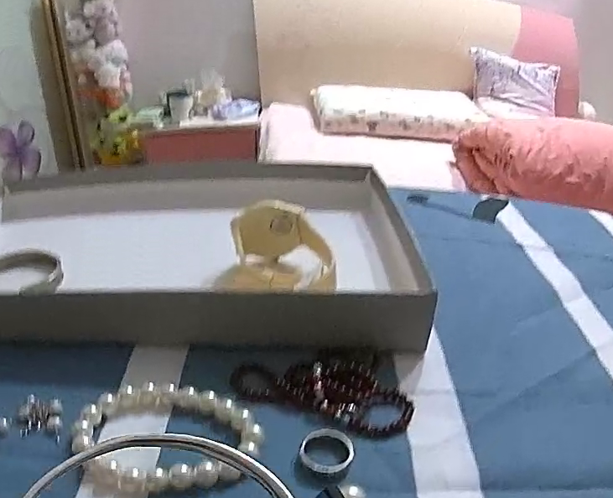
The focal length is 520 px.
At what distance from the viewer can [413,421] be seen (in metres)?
0.21

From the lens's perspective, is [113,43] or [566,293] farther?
[113,43]

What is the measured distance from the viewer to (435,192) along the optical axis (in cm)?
48.6

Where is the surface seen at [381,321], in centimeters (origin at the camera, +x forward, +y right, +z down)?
(24.7, 3.6, 3.3)

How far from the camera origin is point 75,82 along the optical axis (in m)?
2.05

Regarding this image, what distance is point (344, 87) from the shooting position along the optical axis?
2.10 meters

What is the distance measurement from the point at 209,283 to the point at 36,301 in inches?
4.24

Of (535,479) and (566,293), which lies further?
(566,293)

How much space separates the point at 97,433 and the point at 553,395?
22.0cm

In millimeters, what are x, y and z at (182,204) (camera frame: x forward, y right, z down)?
(418, -100, -38)

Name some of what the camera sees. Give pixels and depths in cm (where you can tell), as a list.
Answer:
- tray (145, 323): 24.4 cm
- ring (324, 451)
- pearl bracelet (132, 478)
- dark red bead strand (328, 386)

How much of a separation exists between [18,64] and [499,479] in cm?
209.6

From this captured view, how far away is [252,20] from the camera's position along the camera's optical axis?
83.10 inches

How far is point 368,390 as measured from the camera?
8.77 inches

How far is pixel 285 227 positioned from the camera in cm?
32.1

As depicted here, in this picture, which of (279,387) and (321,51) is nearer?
(279,387)

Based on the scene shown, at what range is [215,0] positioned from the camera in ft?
6.78

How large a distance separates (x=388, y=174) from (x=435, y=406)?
4.213ft
